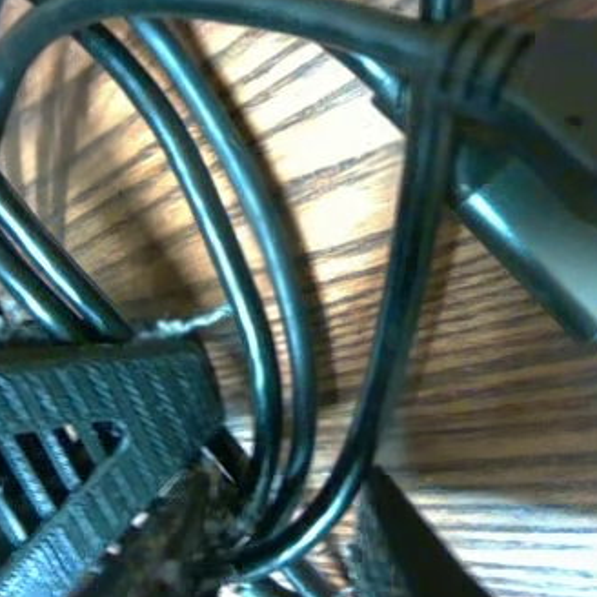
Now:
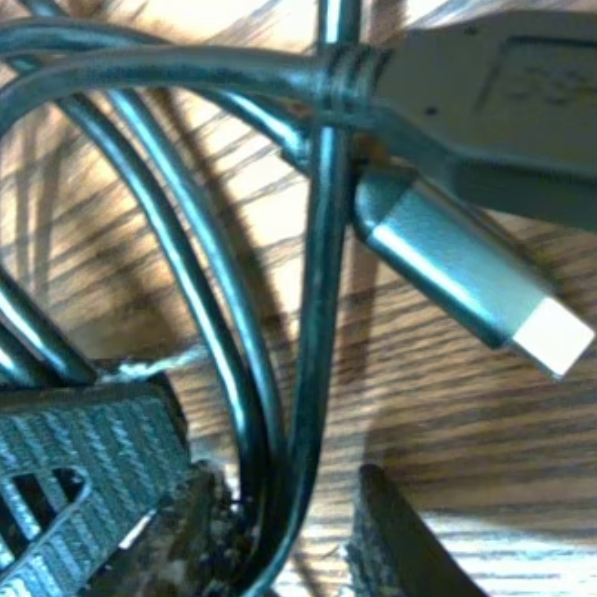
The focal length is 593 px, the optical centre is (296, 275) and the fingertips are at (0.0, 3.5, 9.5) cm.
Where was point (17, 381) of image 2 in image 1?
[55, 336]
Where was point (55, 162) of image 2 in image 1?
[80, 88]
